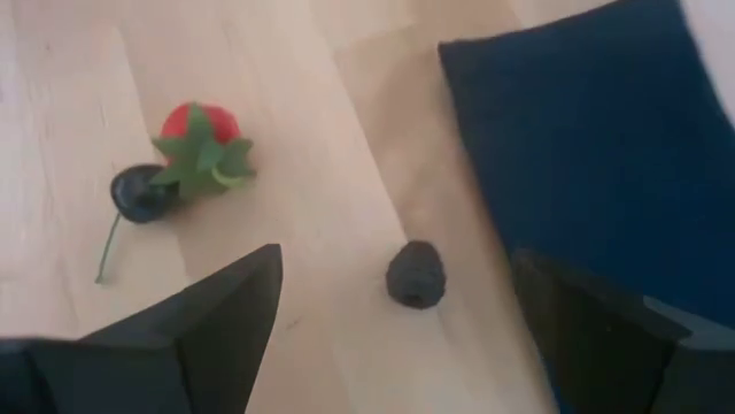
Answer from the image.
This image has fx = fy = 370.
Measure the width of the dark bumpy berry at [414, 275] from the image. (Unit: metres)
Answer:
0.022 m
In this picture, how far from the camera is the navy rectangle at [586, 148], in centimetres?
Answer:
Estimated at 15.0 cm.
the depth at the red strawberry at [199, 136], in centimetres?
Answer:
The red strawberry at [199, 136] sits about 13.7 cm away.
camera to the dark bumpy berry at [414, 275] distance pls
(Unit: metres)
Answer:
0.134 m or so.
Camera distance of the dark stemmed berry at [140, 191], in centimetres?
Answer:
Close to 14.0 cm.
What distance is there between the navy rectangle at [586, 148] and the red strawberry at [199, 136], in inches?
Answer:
6.0 in
